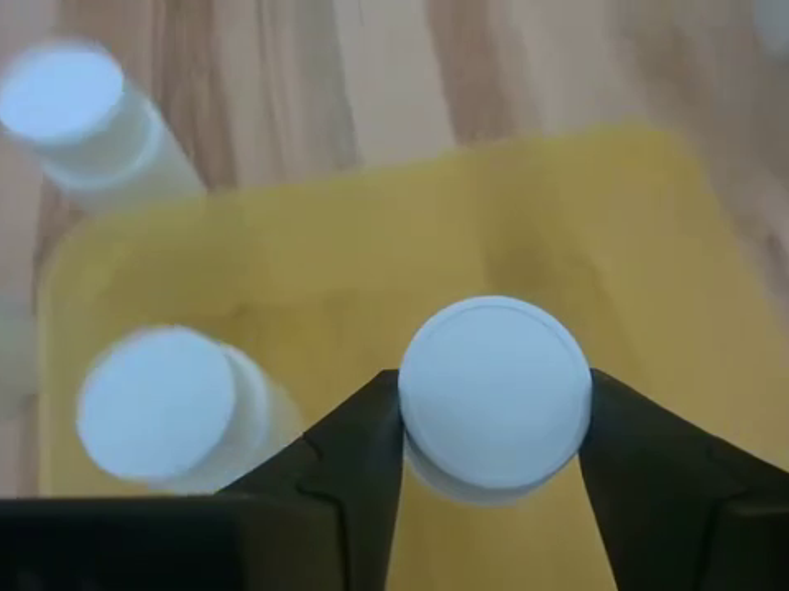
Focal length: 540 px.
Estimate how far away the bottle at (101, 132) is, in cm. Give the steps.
Real size ≈ 3.8 cm
Edges: (50, 177), (144, 95)
Size in the image = sqrt((144 - 50)^2 + (177 - 95)^2) = 125 px
Depth = focal length * real size / size in the image = 540 * 3.8 / 125 = 16.4 cm
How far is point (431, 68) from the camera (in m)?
0.256
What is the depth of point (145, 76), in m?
0.247
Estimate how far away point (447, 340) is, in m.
0.099
